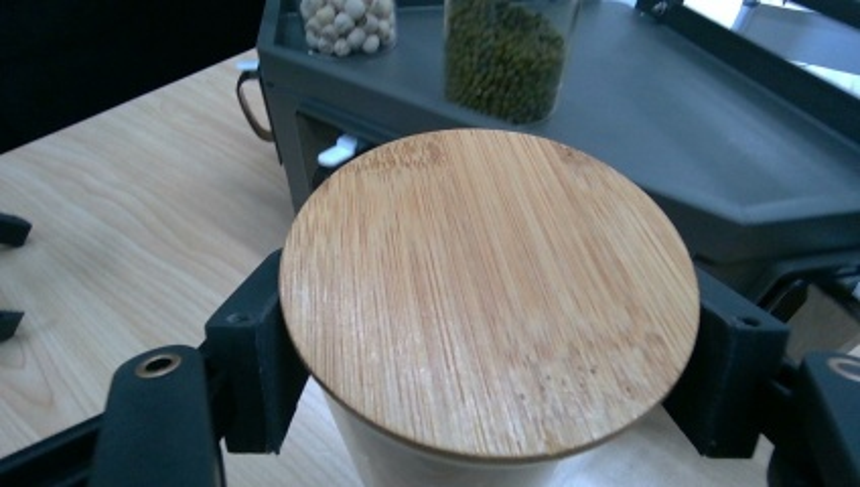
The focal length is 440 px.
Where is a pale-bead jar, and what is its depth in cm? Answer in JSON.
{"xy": [347, 27], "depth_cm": 26.9}
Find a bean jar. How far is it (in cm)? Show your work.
Pixel: (508, 53)
Edge pixels: (445, 61), (562, 61)
Apparent span = 562 - 445 = 117 px
True span ~ 5.7 cm
Depth = focal length * true span / apparent span = 440 * 5.7 / 117 = 21.4 cm
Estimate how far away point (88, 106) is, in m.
1.059
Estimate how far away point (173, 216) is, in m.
0.366
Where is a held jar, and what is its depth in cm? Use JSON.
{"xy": [487, 295], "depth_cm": 5.8}
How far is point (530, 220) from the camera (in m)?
0.066
